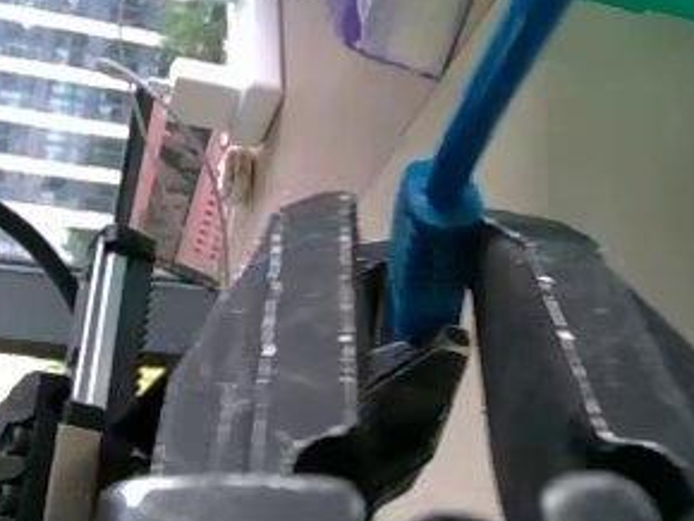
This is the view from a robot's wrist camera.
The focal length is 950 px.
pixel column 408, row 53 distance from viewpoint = 388 millimetres
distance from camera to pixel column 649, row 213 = 257 millimetres
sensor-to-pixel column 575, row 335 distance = 72 millimetres
